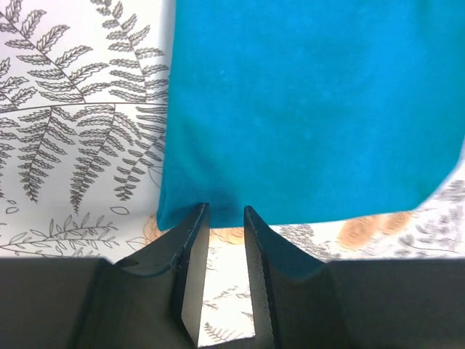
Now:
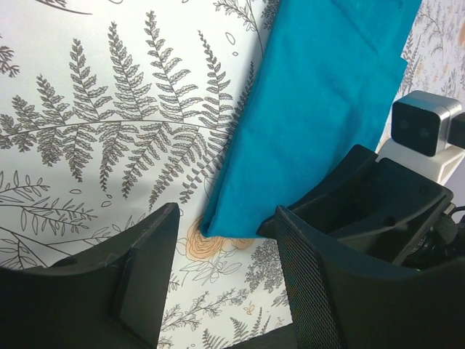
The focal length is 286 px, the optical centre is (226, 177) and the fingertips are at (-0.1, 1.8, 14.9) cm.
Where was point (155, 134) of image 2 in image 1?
[47, 124]
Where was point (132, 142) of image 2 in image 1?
[15, 139]
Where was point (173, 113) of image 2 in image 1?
[63, 92]
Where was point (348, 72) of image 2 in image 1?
out of view
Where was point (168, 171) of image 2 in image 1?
[85, 166]
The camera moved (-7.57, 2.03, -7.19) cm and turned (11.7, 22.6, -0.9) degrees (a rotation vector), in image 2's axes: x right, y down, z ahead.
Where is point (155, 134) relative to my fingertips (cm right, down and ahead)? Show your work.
Match in image 1: (47, 124)
Lens distortion: small
Corrected for the turn = (47, 124) rotated by (-11.7, -22.6, 0.9) degrees = (-167, 168)
Disparity in x = -167 - 155 = -322 px
Pixels from centre = -167 - 226 = -393 px
Depth = (focal length * move right - pixels from centre * move ahead) / disparity = (286 * (-7.57) - (-393) * (-7.19)) / (-322) = (-2165.02 - 2825.67) / (-322) = -4990.69 / (-322) = 15.5 cm
Right of the camera = (x - centre x) * depth / focal length = (155 - 226) * 15.5 / 286 = -3.8 cm
Down from the camera = (y - centre y) * depth / focal length = (134 - 177) * 15.5 / 286 = -2.3 cm
Offset = (right, down, depth) - fingertips = (-3.8, -2.3, 15.5) - (-0.1, 1.8, 14.9) = (-3.7, -4.1, 0.6) cm
Between the fingers? no
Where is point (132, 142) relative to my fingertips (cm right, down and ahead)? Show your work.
Match in image 1: (15, 139)
Lens distortion: small
Corrected for the turn = (15, 139) rotated by (-11.7, -22.6, 0.9) degrees = (-244, 188)
Disparity in x = -244 - 132 = -376 px
Pixels from centre = -244 - 226 = -470 px
Depth = (focal length * move right - pixels from centre * move ahead) / disparity = (286 * (-7.57) - (-470) * (-7.19)) / (-376) = (-2165.02 - 3379.3) / (-376) = -5544.32 / (-376) = 14.7 cm
Right of the camera = (x - centre x) * depth / focal length = (132 - 226) * 14.7 / 286 = -4.8 cm
Down from the camera = (y - centre y) * depth / focal length = (142 - 177) * 14.7 / 286 = -1.8 cm
Offset = (right, down, depth) - fingertips = (-4.8, -1.8, 14.7) - (-0.1, 1.8, 14.9) = (-4.7, -3.6, -0.2) cm
Between the fingers? no
